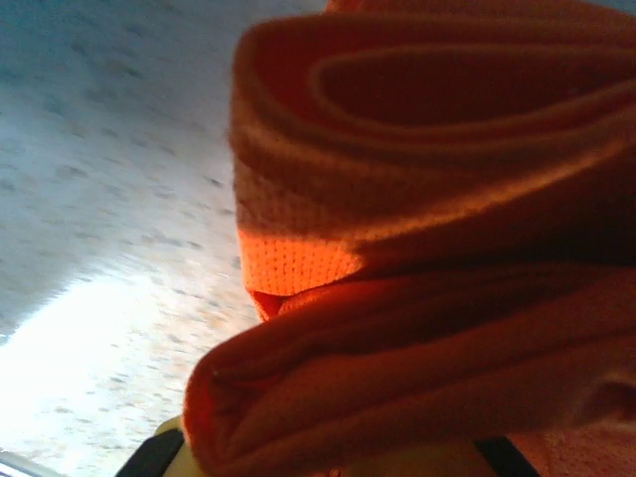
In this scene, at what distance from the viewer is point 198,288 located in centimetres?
10.6

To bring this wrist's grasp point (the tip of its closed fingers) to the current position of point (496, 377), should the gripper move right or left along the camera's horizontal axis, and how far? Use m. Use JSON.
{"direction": "right", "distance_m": 0.023}

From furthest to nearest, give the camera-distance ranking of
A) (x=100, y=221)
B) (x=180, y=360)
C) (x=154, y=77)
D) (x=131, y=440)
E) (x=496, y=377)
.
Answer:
(x=131, y=440), (x=180, y=360), (x=100, y=221), (x=154, y=77), (x=496, y=377)

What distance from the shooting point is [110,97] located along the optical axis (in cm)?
8.1

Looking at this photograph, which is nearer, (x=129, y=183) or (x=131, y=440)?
(x=129, y=183)

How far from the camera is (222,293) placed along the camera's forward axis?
105 mm

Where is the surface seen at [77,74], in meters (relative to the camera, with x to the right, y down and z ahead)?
(-0.050, -0.035, 0.080)

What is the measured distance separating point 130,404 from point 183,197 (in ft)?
0.338

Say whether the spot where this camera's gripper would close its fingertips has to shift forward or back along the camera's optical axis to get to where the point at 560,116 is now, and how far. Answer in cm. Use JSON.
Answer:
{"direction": "back", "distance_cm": 3.9}

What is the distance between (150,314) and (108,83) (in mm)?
66

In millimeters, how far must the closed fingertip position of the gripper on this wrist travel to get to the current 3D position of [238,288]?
34

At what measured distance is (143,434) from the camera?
16.1 centimetres

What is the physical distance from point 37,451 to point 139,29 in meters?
0.222

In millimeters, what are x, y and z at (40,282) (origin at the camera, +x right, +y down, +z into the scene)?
(-88, 13, 121)

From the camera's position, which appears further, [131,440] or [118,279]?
[131,440]

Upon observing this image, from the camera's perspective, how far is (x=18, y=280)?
12.3 centimetres

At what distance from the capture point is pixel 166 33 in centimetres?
7.2

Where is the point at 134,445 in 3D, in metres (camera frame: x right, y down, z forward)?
(-0.081, 0.089, 0.169)

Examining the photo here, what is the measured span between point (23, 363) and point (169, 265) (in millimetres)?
98

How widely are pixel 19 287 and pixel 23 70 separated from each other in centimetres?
7.5

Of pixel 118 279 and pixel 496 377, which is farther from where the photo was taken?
pixel 118 279

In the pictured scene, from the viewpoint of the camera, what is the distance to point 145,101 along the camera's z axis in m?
0.080

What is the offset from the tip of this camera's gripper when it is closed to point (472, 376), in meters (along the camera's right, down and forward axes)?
(0.020, -0.016, -0.040)

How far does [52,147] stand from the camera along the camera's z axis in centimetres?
9.2

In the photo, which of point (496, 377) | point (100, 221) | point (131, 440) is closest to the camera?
point (496, 377)

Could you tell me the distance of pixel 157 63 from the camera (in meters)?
0.075

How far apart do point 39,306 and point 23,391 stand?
0.064m
